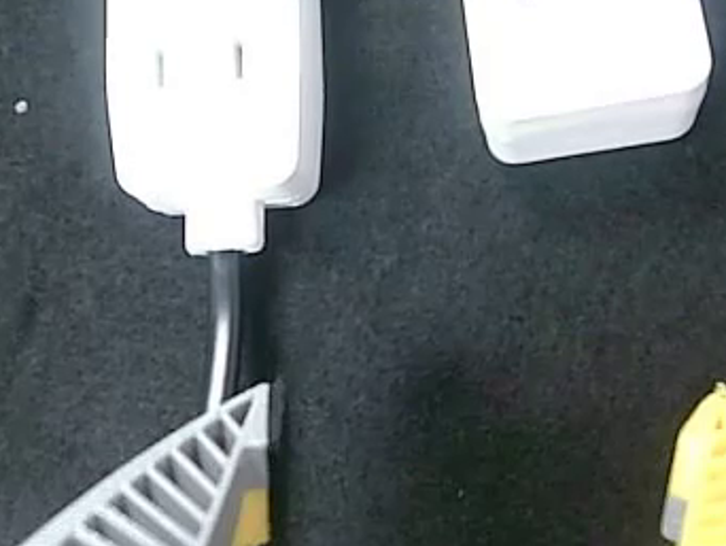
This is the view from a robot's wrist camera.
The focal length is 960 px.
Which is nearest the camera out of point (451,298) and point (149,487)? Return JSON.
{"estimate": "point (149,487)"}
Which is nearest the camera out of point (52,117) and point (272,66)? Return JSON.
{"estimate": "point (272,66)"}
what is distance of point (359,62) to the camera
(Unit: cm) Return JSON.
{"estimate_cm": 15.3}
